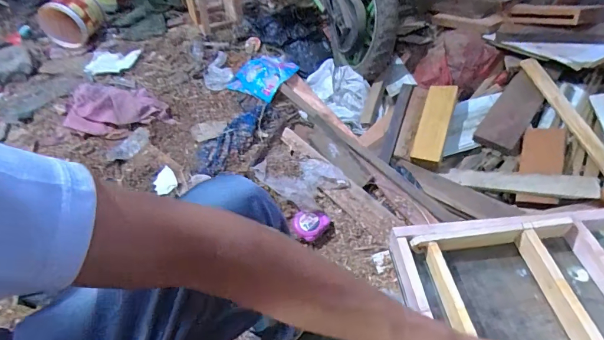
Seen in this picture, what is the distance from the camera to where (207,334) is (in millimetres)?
367

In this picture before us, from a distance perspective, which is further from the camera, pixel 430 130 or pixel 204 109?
pixel 204 109

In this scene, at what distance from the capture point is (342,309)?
0.292 metres

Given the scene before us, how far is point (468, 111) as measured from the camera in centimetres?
106.4

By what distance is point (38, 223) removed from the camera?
189 millimetres

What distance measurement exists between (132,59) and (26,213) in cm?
129.3

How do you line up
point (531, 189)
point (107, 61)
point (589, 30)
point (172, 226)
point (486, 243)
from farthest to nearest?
point (107, 61) > point (589, 30) > point (531, 189) > point (486, 243) > point (172, 226)

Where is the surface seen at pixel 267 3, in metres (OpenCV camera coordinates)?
(-0.156, -0.755, 1.604)

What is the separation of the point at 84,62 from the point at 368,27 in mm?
1072

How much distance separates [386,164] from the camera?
99.1cm

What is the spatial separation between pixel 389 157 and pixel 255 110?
0.454 m

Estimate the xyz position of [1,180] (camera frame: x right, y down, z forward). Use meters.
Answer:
(-0.153, 0.005, 0.180)

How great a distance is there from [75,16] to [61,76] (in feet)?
0.824

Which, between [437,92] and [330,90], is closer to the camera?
[437,92]

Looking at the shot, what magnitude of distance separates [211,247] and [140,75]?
47.09 inches

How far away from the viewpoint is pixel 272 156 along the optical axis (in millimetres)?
1016

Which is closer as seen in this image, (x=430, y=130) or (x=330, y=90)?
(x=430, y=130)

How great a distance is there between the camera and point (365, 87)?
3.899 ft

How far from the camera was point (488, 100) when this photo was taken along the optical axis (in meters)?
1.050

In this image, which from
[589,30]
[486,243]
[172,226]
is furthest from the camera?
[589,30]

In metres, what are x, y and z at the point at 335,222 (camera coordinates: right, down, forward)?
(0.086, 0.134, 0.902)

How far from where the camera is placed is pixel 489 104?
3.417 feet

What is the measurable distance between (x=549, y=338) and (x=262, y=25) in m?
1.316
